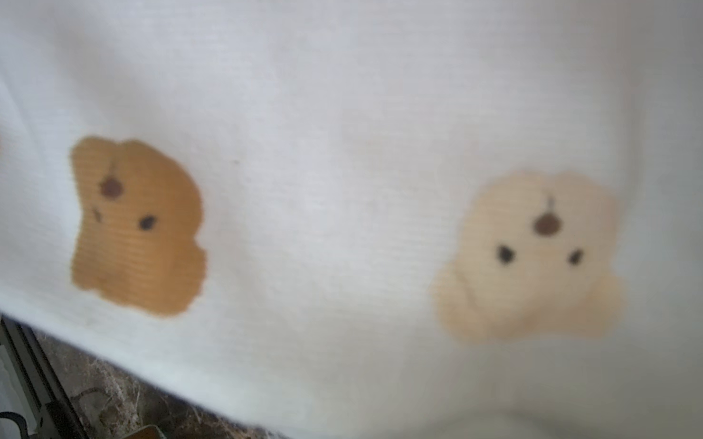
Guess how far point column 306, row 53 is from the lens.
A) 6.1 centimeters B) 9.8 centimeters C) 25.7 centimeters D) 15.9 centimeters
A) 6.1 centimeters
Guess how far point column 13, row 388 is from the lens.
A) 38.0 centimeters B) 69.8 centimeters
A) 38.0 centimeters
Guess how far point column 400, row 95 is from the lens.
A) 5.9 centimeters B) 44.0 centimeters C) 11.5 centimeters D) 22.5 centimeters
A) 5.9 centimeters
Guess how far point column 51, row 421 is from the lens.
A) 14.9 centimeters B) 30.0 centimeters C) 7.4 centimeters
B) 30.0 centimeters
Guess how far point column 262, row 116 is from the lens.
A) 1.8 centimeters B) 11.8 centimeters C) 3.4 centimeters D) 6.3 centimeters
D) 6.3 centimeters
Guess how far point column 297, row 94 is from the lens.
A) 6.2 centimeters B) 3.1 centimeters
A) 6.2 centimeters
